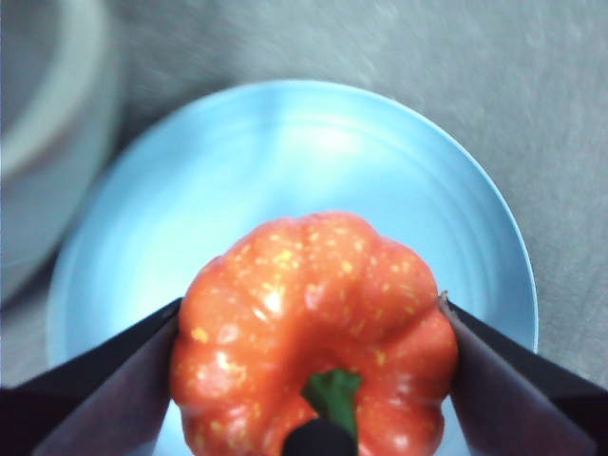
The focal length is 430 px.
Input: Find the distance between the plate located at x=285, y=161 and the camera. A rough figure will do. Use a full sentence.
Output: The plate located at x=285, y=161 has a depth from the camera of 22 centimeters.
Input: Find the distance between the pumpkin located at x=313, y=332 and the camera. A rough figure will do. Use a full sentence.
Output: The pumpkin located at x=313, y=332 has a depth from the camera of 10 centimeters.
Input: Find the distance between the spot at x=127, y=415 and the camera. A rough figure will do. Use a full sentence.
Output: The spot at x=127, y=415 has a depth from the camera of 9 centimeters.
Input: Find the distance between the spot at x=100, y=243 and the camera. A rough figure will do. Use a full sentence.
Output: The spot at x=100, y=243 has a depth from the camera of 19 centimeters.
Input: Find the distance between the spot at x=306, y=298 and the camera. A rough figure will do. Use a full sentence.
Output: The spot at x=306, y=298 has a depth from the camera of 10 centimeters.
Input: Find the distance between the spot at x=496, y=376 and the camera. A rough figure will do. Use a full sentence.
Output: The spot at x=496, y=376 has a depth from the camera of 10 centimeters.
